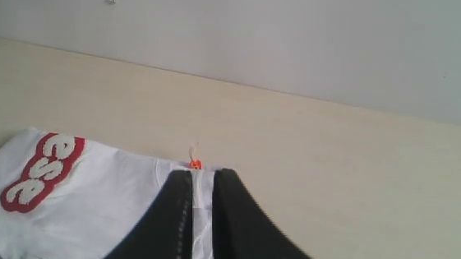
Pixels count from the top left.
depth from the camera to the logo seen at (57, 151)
0.546 meters from the camera.
